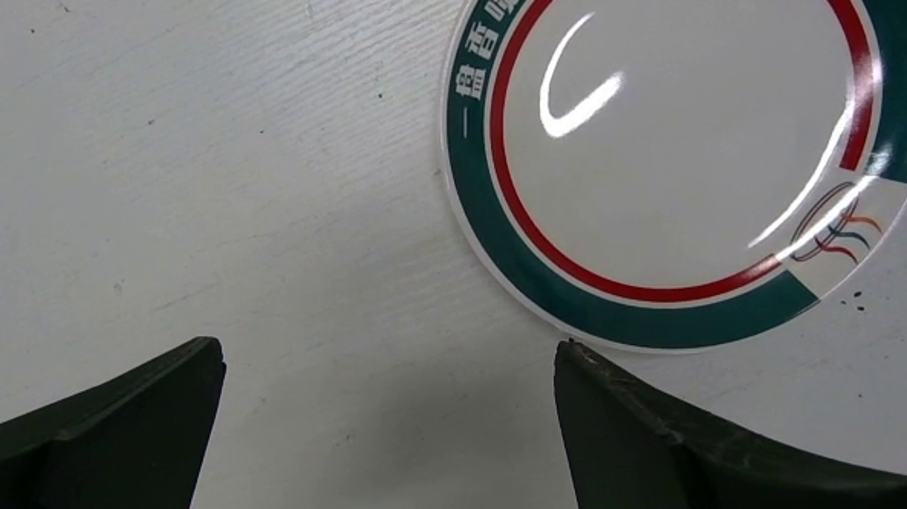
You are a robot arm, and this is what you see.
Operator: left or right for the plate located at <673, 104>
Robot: Right
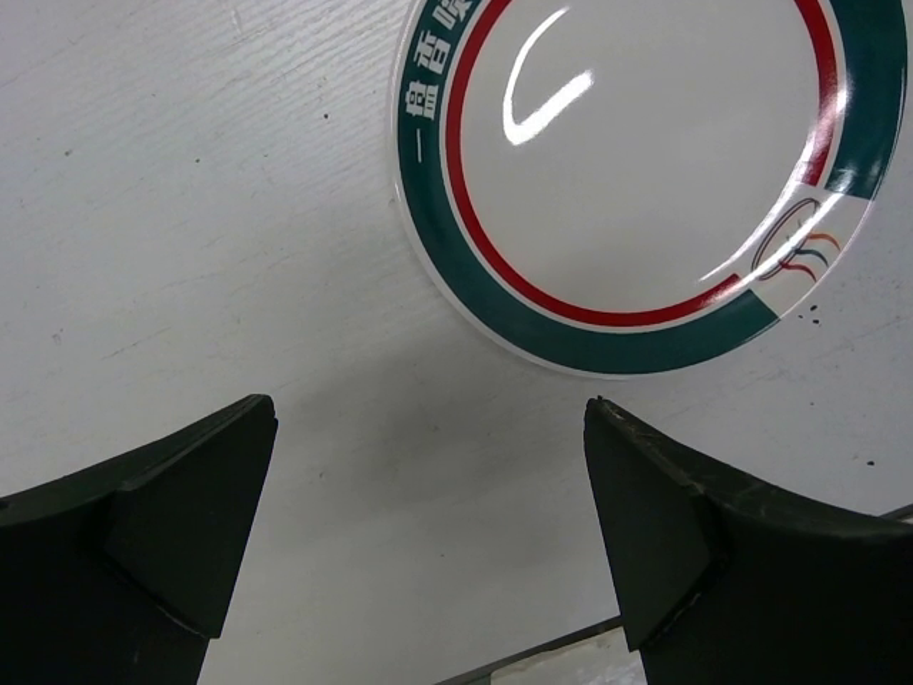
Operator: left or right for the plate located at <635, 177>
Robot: Right
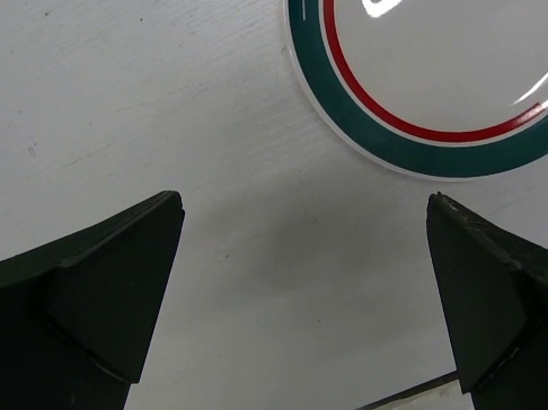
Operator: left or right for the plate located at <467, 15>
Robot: Right
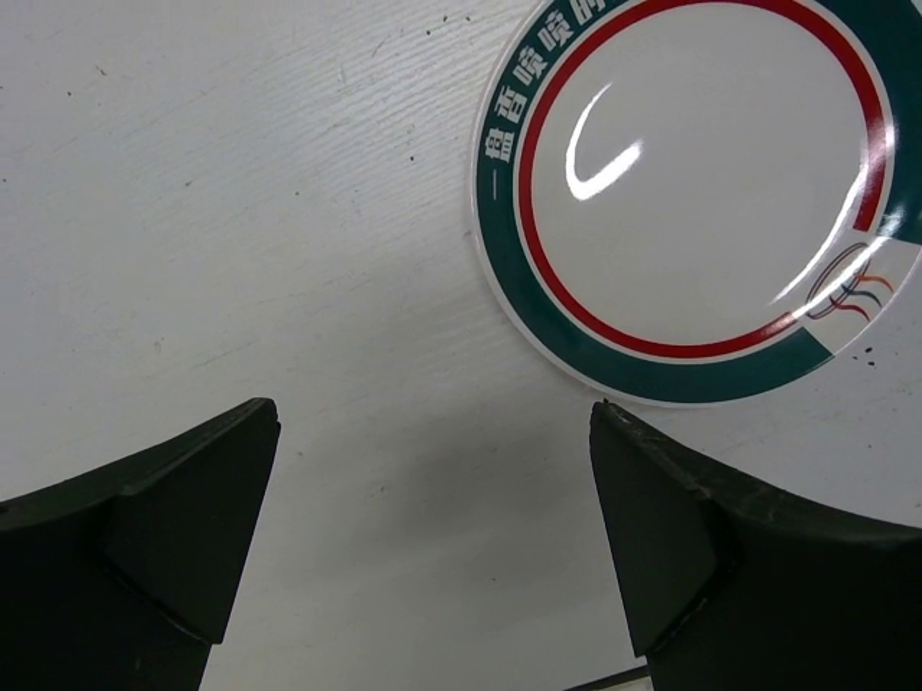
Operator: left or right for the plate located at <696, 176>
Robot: Right
